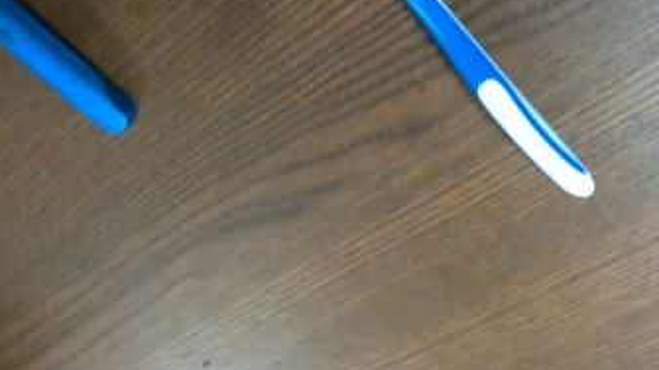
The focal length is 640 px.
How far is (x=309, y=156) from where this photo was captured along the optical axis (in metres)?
0.203

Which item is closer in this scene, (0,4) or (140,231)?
(0,4)

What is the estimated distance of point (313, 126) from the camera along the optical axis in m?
0.198

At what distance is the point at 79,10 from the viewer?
18.8cm

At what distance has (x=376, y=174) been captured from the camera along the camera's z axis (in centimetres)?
20.4

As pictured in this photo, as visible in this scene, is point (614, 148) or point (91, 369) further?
point (91, 369)

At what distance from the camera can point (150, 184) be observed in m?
0.216

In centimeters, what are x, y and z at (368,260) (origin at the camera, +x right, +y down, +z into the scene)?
(1.4, 2.6, 22.1)

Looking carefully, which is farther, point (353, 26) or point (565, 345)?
point (565, 345)

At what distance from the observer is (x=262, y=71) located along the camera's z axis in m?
0.191

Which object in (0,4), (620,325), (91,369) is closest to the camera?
(0,4)

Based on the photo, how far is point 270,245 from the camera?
222 mm

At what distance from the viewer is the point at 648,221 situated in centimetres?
20.0

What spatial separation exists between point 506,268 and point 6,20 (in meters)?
0.171

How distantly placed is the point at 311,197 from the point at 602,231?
9.5 centimetres

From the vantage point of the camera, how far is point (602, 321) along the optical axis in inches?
8.74

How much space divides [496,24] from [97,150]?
5.19 inches

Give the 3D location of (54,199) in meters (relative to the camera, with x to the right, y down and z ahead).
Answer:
(-0.096, 0.005, 0.224)

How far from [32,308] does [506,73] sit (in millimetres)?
199

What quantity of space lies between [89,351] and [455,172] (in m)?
0.167

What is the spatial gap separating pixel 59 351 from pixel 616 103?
229mm

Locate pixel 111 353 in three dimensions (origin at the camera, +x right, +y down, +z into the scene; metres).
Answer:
(-0.089, 0.069, 0.259)

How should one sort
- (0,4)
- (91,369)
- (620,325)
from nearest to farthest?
1. (0,4)
2. (620,325)
3. (91,369)
